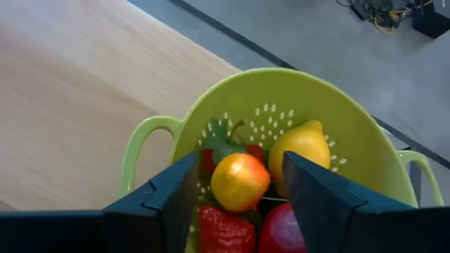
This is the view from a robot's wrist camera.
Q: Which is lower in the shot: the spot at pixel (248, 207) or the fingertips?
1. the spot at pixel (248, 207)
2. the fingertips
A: 1
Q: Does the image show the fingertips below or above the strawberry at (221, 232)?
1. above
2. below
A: 1
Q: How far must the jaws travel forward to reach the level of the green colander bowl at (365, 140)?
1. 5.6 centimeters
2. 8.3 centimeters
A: 1
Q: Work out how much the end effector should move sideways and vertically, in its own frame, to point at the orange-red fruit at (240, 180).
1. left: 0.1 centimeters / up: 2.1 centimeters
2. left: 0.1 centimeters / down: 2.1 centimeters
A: 2
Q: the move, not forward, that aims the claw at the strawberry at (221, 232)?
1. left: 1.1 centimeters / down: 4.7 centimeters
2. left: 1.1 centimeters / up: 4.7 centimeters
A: 1
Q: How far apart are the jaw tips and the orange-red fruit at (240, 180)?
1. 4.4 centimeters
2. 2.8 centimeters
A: 2
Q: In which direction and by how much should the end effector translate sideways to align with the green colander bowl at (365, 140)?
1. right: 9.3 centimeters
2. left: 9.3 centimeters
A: 1
